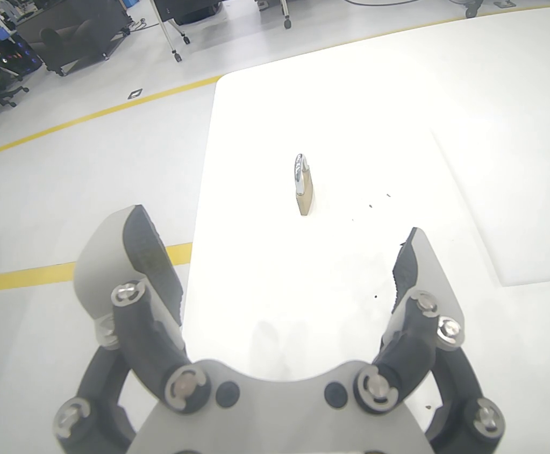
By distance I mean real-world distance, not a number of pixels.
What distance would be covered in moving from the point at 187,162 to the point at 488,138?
57.16 inches

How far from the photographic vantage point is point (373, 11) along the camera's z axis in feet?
6.318

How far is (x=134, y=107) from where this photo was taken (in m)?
2.012

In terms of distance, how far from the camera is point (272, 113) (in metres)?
0.389

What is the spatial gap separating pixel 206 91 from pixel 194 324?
1.987 meters

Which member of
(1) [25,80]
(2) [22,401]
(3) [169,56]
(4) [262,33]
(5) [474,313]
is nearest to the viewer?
(5) [474,313]

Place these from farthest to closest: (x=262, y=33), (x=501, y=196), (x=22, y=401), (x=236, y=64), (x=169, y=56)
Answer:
(x=169, y=56), (x=262, y=33), (x=236, y=64), (x=22, y=401), (x=501, y=196)

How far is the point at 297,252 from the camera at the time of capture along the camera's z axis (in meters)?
0.268

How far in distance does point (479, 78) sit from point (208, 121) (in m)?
1.565

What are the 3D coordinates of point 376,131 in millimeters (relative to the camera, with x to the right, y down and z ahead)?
(131, -124, 323)

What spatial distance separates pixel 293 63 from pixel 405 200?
340 millimetres

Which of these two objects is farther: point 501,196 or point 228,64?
point 228,64

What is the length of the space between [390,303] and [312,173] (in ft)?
0.561

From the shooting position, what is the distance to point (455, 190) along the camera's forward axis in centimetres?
25.6

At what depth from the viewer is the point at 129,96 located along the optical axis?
7.023 feet

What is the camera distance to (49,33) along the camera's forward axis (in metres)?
2.485

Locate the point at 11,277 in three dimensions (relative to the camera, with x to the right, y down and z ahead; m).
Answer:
(-1.509, 0.290, 1.438)

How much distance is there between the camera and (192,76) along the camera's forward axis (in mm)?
2043

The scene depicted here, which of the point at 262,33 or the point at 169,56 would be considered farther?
the point at 169,56

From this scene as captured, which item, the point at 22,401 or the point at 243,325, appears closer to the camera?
the point at 243,325

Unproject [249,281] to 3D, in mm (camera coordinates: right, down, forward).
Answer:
(-25, 55, 265)

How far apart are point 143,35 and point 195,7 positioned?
54.62 inches

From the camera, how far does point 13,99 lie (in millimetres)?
3036
